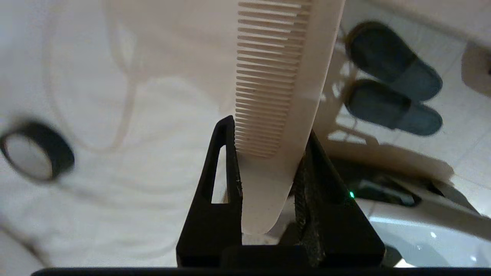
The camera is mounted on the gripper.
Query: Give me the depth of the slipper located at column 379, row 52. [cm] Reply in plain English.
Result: The slipper located at column 379, row 52 has a depth from the camera of 55.6cm.
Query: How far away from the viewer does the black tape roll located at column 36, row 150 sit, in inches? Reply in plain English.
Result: The distance between the lens and the black tape roll located at column 36, row 150 is 8.0in.
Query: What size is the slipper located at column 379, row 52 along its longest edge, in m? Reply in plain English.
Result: At its longest, the slipper located at column 379, row 52 measures roughly 0.252m.
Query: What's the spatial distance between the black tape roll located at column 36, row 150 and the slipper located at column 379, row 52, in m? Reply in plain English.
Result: The slipper located at column 379, row 52 lies at a distance from the black tape roll located at column 36, row 150 of about 0.628m.
